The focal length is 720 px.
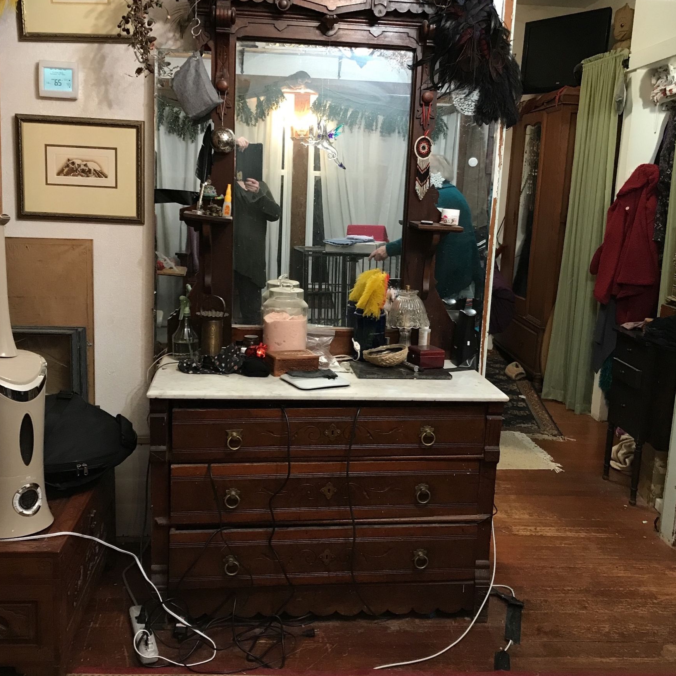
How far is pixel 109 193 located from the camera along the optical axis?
2.47m

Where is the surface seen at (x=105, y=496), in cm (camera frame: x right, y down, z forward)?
(-80, 55, 247)

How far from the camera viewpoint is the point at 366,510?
2.27 m

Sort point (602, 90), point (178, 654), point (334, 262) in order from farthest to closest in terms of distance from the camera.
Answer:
point (602, 90) > point (334, 262) > point (178, 654)

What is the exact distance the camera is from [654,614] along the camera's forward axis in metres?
2.49

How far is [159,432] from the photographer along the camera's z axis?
214 cm

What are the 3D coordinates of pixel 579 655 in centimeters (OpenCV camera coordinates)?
(75, 99, 225)

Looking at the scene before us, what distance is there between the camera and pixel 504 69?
241 centimetres

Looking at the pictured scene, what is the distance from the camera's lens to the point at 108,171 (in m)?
2.46

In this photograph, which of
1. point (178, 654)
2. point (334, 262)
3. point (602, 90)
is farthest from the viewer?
point (602, 90)

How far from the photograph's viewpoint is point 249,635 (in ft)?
7.37

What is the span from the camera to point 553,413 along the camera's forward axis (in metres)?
4.78

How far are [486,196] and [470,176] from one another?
9 cm

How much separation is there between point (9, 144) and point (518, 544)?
2440 millimetres

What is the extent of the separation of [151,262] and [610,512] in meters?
2.33

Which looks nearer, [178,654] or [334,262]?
[178,654]

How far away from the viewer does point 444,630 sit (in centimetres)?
234

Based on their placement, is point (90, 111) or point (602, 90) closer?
point (90, 111)

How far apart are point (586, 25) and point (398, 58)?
3258 millimetres

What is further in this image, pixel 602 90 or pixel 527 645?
pixel 602 90

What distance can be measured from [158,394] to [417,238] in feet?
3.51

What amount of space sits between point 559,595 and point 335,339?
3.98ft

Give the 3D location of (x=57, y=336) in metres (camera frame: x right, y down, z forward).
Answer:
(-1.01, -0.01, 2.57)
